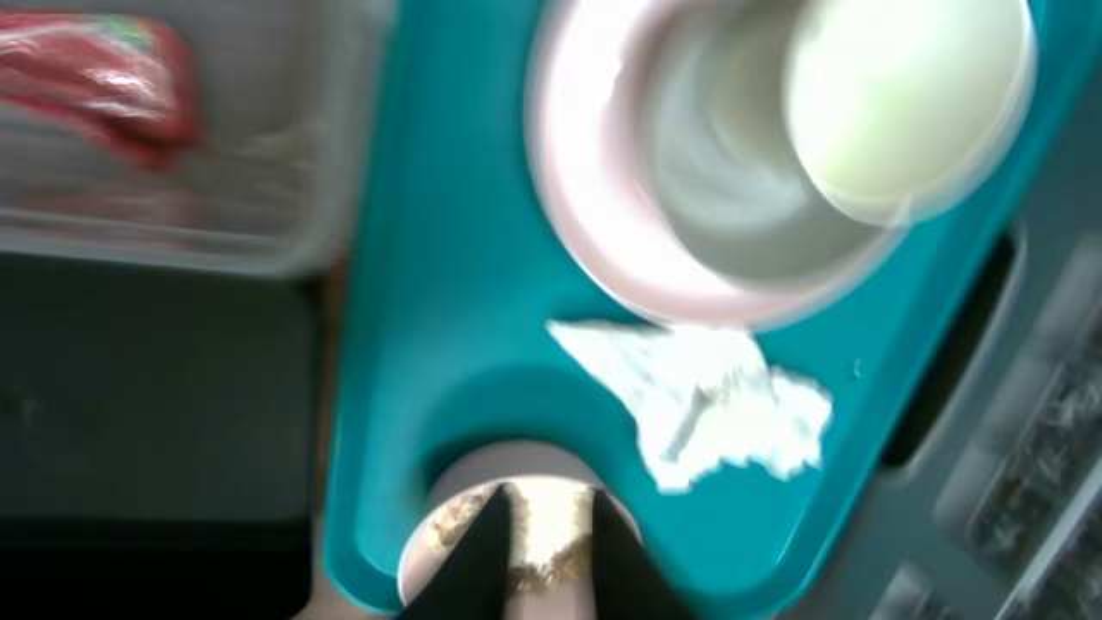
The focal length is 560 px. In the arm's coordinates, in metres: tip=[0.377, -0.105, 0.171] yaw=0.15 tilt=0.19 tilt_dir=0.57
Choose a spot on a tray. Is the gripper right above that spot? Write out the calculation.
Tray: pixel (460, 379)
Where the gripper would land: (484, 244)
Error right in the picture ~ -0.013 m
Error up in the picture ~ -0.069 m
Picture right, in the arm's axes = (cos(yaw), sin(yaw)) = (cos(0.15), sin(0.15)) = (0.989, 0.149)
Picture up, in the arm's axes = (-sin(yaw), cos(yaw)) = (-0.149, 0.989)
Move = error right * picture right + error up * picture up = -0.013 * (0.989, 0.149) + (-0.069) * (-0.149, 0.989) = (-0.003, -0.070) m
Target = tip + move = (0.377, -0.105) + (-0.003, -0.070) = (0.374, -0.175) m
Length of the move = sqrt((-0.003)**2 + (-0.070)**2) = 0.070 m
Lined up (within 0.02 m)? 0.070 >= 0.02, so no
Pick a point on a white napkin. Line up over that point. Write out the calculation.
White napkin: pixel (720, 410)
Where the gripper would land: (484, 244)
Error right in the picture ~ 0.120 m
Error up in the picture ~ -0.090 m
Picture right, in the arm's axes = (cos(yaw), sin(yaw)) = (cos(0.15), sin(0.15)) = (0.989, 0.149)
Picture up, in the arm's axes = (-sin(yaw), cos(yaw)) = (-0.149, 0.989)
Move = error right * picture right + error up * picture up = 0.120 * (0.989, 0.149) + (-0.090) * (-0.149, 0.989) = (0.132, -0.071) m
Target = tip + move = (0.377, -0.105) + (0.132, -0.071) = (0.509, -0.176) m
Length of the move = sqrt(0.132**2 + (-0.071)**2) = 0.150 m
Lined up to begin with (within 0.02 m)? 0.150 >= 0.02, so no
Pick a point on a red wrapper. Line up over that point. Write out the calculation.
Red wrapper: pixel (93, 68)
Where the gripper would land: (484, 244)
Error right in the picture ~ -0.141 m
Error up in the picture ~ 0.073 m
Picture right, in the arm's axes = (cos(yaw), sin(yaw)) = (cos(0.15), sin(0.15)) = (0.989, 0.149)
Picture up, in the arm's axes = (-sin(yaw), cos(yaw)) = (-0.149, 0.989)
Move = error right * picture right + error up * picture up = -0.141 * (0.989, 0.149) + 0.073 * (-0.149, 0.989) = (-0.150, 0.051) m
Target = tip + move = (0.377, -0.105) + (-0.150, 0.051) = (0.227, -0.054) m
Length of the move = sqrt((-0.150)**2 + 0.051**2) = 0.158 m
Lined up to begin with (within 0.02 m)? 0.158 >= 0.02, so no
